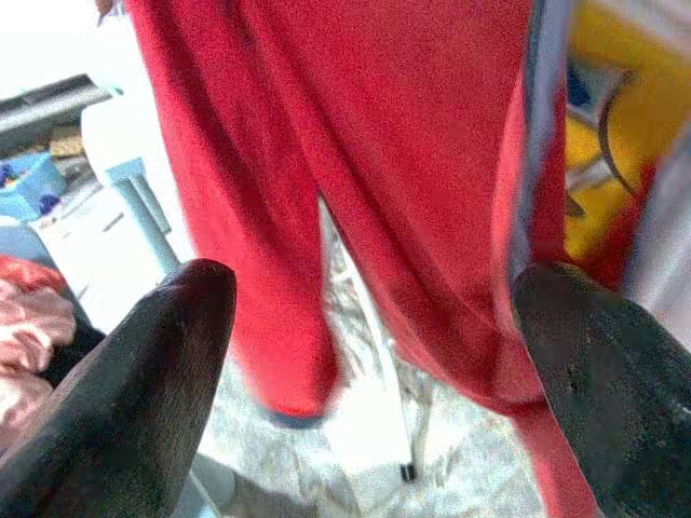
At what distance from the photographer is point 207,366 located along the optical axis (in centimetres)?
8.2

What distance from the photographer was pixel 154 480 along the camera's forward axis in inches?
2.50

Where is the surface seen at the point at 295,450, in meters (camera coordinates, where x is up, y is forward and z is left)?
(-0.381, 0.862, 0.105)

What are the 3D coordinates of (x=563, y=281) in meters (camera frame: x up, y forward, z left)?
(-0.005, 0.085, -0.042)

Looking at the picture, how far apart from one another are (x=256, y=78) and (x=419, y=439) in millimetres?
813

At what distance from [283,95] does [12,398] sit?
294 mm

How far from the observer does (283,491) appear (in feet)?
2.672

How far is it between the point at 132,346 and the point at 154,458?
0.64 inches

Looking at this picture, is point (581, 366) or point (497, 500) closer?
point (581, 366)

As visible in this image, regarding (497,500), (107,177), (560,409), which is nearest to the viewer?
(560,409)

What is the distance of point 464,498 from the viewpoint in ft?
2.462

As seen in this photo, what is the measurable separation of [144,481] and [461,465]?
834mm

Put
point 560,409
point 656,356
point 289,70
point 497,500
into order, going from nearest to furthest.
point 656,356, point 560,409, point 289,70, point 497,500

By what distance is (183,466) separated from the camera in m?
0.073

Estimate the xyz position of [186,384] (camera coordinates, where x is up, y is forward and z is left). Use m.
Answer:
(-0.021, 0.071, 0.027)

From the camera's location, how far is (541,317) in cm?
8.9

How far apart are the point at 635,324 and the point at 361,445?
33.70 inches

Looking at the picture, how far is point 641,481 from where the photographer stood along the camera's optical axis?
2.42 inches

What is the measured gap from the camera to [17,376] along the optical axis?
313 millimetres

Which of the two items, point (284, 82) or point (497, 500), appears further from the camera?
point (497, 500)

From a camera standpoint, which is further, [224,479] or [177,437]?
[224,479]

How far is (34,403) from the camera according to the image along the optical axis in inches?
11.93
